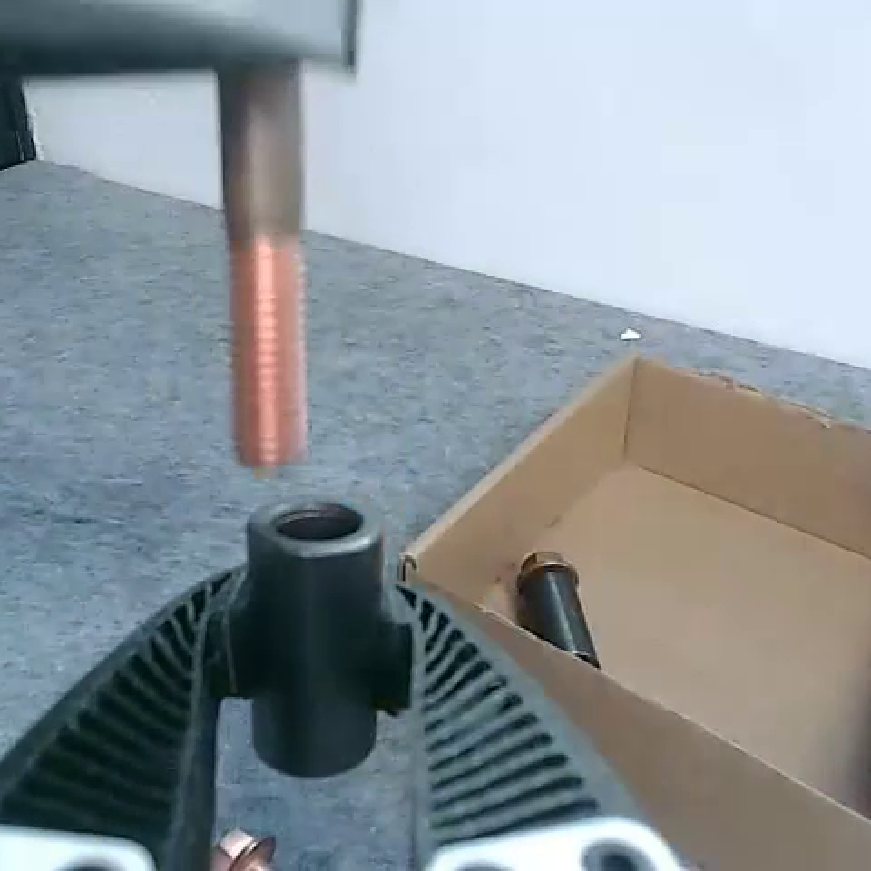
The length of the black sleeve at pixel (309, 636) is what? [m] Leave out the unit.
0.038
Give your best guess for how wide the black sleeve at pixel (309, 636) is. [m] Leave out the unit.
0.024
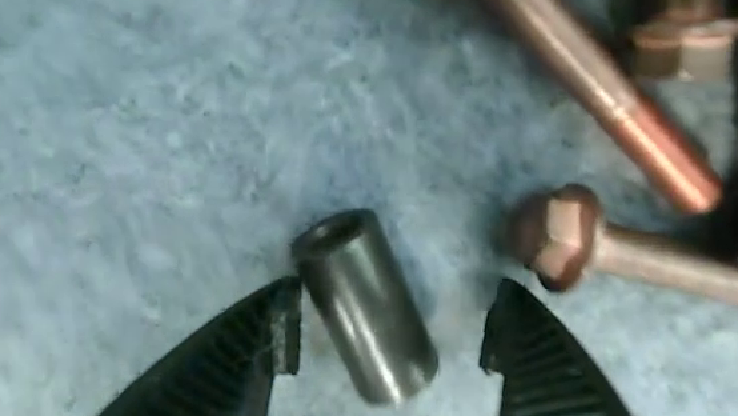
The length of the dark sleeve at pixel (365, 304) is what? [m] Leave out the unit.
0.037
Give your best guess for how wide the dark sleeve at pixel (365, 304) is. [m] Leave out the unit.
0.017
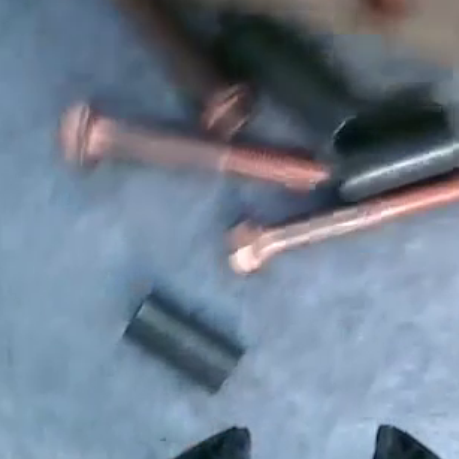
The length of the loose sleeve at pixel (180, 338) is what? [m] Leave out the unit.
0.034
